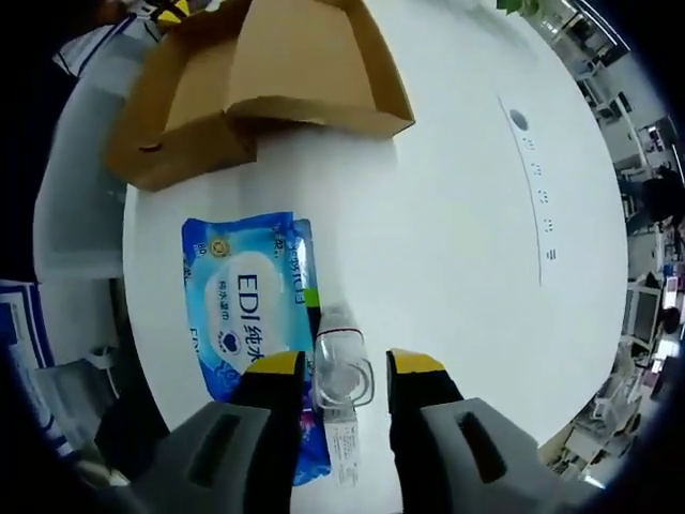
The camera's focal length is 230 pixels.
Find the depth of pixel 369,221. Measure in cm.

21.2 cm

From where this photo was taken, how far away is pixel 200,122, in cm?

12.2 cm

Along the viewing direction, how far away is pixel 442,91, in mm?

223 mm

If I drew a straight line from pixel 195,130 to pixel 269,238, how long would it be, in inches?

4.3 in

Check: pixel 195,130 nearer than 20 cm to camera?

yes

